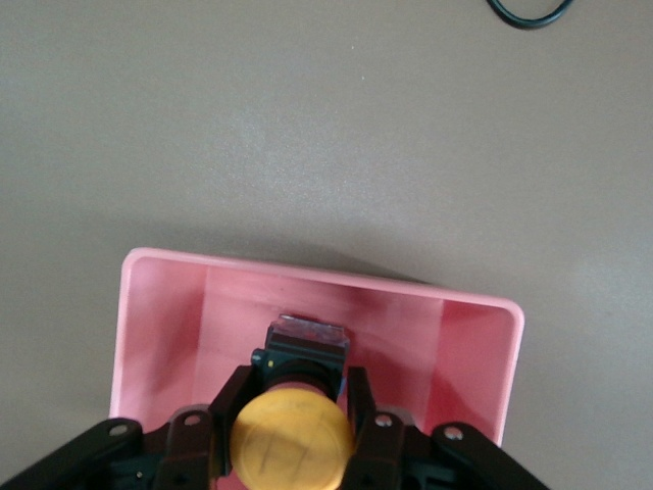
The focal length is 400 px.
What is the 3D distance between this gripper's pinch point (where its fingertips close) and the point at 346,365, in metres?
0.050

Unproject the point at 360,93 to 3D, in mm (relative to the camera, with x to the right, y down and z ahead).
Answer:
(16, -79, 203)

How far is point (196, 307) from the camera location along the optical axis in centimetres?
19.9

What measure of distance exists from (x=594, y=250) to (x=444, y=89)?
0.379ft

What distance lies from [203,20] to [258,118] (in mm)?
57

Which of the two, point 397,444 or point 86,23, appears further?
point 86,23

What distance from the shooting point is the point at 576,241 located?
206mm

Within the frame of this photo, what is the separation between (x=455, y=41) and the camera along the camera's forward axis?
20.0 centimetres

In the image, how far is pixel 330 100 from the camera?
0.203 m

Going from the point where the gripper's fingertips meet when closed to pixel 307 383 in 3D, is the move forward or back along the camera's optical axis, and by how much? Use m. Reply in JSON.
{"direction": "back", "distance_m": 0.022}

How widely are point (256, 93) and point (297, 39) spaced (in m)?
0.035

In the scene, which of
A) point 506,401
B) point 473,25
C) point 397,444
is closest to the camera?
point 397,444

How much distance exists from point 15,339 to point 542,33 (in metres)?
0.324

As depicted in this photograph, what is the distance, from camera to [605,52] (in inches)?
7.84

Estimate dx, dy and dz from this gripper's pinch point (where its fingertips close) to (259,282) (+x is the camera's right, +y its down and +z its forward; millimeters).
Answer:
(-25, -41, 43)

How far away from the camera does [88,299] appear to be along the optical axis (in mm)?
213

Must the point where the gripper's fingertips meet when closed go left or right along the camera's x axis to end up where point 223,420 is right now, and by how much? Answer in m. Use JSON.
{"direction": "left", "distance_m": 0.021}

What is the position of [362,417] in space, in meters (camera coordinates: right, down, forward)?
(0.010, 0.053, 0.122)

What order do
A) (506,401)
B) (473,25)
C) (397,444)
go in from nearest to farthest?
(397,444) < (506,401) < (473,25)

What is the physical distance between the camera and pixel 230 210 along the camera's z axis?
8.19 inches

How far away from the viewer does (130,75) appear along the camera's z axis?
204 millimetres

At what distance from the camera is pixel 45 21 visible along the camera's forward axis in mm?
203

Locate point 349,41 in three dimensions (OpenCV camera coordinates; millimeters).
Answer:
(10, -105, 201)

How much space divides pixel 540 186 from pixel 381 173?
0.273ft

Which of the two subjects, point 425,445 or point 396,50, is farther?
point 396,50

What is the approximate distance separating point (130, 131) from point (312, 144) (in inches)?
3.80
